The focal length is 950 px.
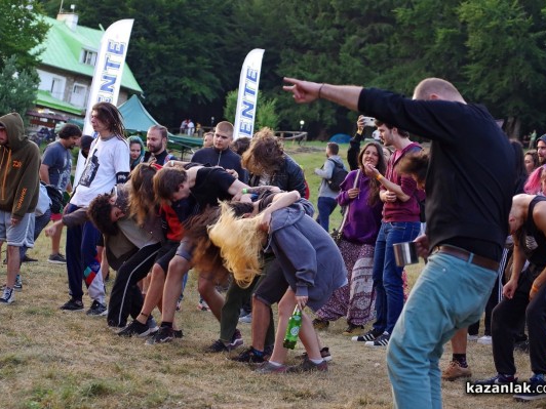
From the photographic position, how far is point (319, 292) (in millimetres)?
7152

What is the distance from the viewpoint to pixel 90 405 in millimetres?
5618

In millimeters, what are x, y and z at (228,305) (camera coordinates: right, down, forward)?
(-380, 866, 8086)

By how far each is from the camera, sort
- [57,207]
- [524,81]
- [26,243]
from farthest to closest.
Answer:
[524,81], [57,207], [26,243]

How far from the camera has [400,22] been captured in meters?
63.2

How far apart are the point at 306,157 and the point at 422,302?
38338mm

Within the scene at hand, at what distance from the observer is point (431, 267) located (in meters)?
4.68

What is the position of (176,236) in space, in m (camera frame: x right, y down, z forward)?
(-0.85, 0.28, 8.36)

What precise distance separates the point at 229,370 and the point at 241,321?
122 inches

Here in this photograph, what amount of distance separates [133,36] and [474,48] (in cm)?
2505

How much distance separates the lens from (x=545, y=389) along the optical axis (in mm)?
6787

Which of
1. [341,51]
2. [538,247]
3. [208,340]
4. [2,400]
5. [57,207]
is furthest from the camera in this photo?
[341,51]

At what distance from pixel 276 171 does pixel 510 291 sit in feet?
10.0

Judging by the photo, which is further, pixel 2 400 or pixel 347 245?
pixel 347 245

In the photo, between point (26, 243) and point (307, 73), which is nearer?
point (26, 243)

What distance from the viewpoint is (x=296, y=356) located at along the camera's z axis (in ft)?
26.1

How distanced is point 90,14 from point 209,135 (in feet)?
200

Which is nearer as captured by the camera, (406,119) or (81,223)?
(406,119)

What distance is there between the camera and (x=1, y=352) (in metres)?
6.95

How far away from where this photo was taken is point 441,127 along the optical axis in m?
4.66

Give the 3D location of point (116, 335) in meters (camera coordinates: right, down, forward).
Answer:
(-1.36, 1.14, 8.25)

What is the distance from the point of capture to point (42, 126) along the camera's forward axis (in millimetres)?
47981

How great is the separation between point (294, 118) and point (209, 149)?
54.2m
